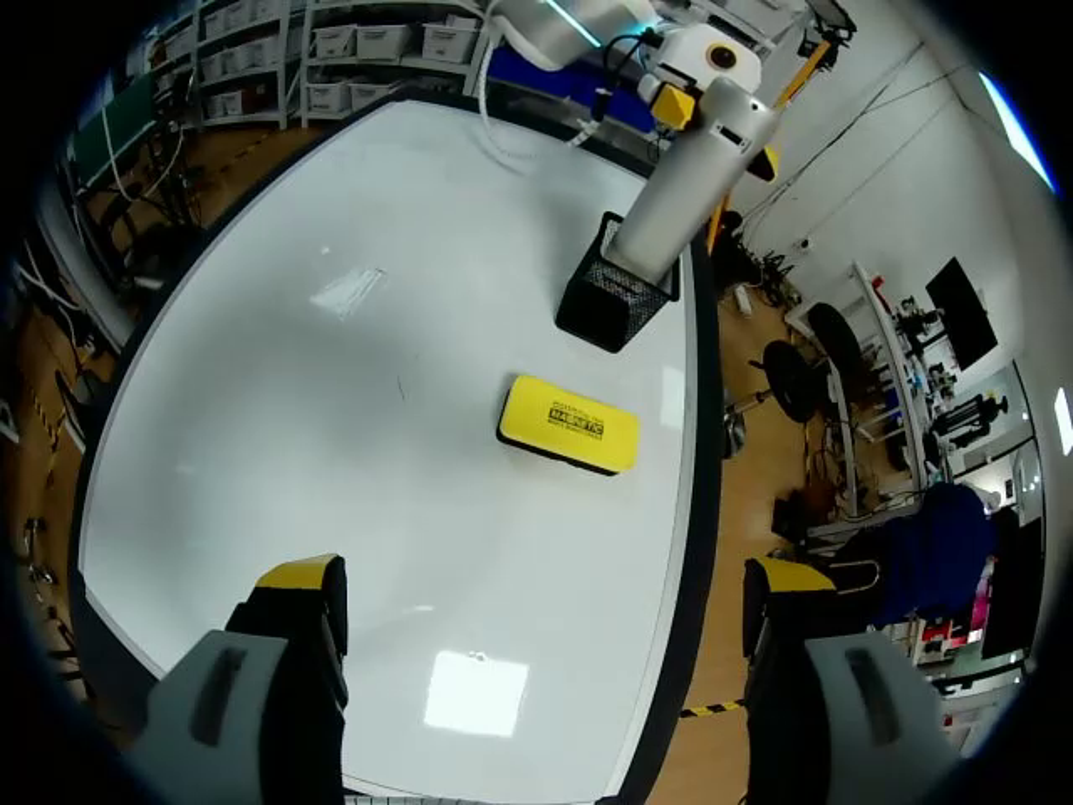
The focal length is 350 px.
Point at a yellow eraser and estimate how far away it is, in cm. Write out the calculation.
Pixel: (549, 420)
Edge pixels: (505, 405), (636, 447)
Span in the image = √((636 − 505)² + (447 − 405)²) = 138 px
Real span ≈ 11.0 cm
Depth = focal length × real span ÷ span in the image = 350 × 11.0 ÷ 138 = 27.9 cm
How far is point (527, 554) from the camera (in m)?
0.25
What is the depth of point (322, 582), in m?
0.07
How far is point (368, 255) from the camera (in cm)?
29.4
